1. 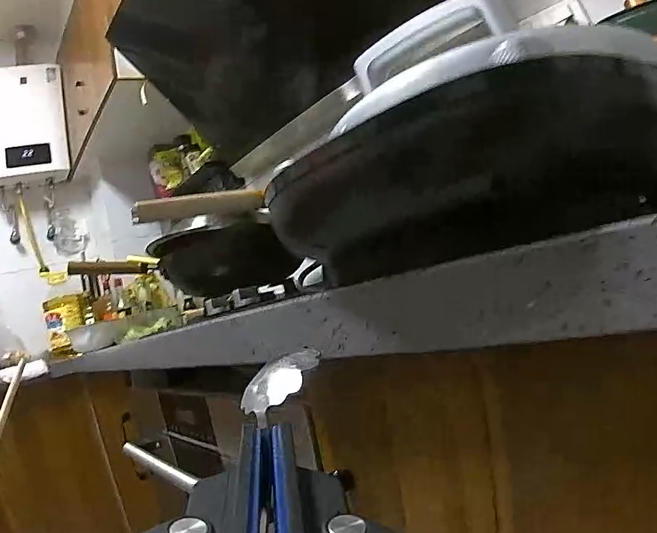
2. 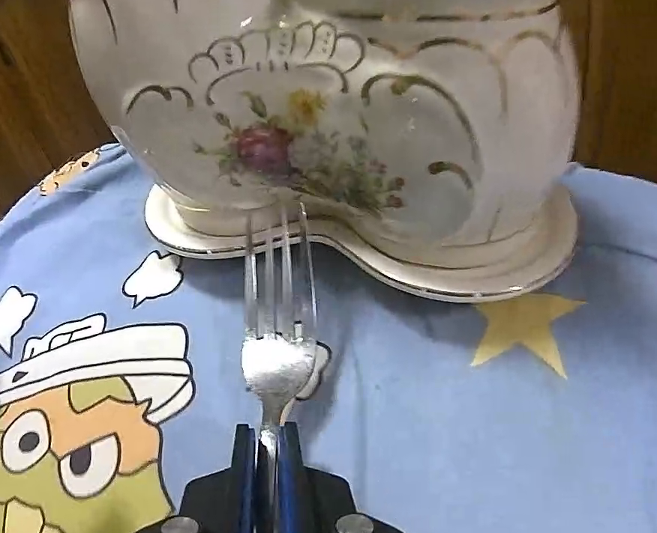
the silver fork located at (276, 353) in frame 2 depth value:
0.137 meters
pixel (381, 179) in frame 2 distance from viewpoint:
0.125 meters
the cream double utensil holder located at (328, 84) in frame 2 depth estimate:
0.114 meters
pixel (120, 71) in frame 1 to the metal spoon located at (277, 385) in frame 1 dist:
1.313 meters
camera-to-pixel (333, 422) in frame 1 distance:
0.343 meters
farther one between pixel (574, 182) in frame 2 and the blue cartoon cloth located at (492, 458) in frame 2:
Pixel (574, 182) in frame 2
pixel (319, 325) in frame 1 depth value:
0.299 meters
